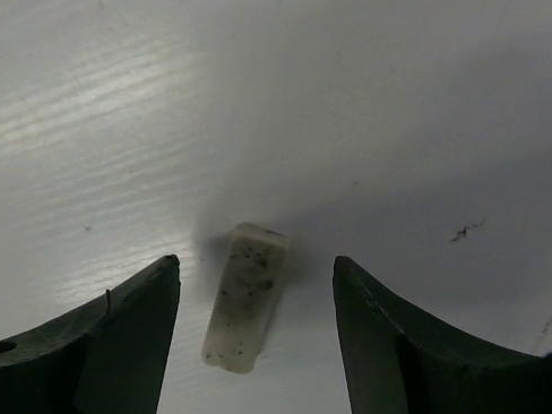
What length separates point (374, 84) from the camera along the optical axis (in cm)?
14.5

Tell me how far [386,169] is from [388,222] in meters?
0.02

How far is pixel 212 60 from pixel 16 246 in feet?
0.34

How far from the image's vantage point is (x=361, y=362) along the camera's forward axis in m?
0.10

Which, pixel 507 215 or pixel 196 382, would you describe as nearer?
pixel 507 215

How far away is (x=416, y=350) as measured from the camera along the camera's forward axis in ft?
0.24

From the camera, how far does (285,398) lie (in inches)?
6.93

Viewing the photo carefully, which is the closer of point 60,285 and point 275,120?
point 275,120

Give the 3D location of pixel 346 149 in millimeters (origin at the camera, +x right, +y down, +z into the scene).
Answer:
(24, -19, 151)

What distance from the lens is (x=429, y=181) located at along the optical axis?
15.1 cm

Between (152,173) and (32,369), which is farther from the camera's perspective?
(152,173)

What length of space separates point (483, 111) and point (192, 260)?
0.370 feet

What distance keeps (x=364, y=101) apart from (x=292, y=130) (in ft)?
0.08

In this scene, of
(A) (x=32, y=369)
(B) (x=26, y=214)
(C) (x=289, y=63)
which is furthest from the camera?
(B) (x=26, y=214)

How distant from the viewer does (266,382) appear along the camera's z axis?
175 mm

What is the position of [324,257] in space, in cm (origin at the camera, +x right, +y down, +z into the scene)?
(1.7, 1.8, 16.0)

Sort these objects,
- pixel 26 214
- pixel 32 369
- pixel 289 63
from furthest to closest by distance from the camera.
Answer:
pixel 26 214
pixel 289 63
pixel 32 369

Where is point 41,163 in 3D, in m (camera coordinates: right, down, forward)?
(-0.086, -0.016, 0.160)

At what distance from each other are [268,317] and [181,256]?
39 millimetres

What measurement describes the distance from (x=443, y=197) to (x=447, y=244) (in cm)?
1.7

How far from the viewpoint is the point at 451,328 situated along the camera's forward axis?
0.287ft

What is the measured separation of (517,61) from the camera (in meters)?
0.14

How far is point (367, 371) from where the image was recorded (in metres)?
0.10
